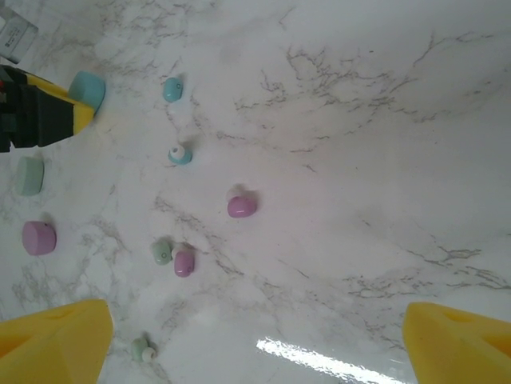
(1) Splitting the image down the middle, would the right piece hold less or more of the mint green bud seen at 163,253 than the left piece?
Options: less | more
Solution: less
(2) Swinging the camera right or left: which one points it more at the green case seen at 29,175?
Options: right | left
Solution: left
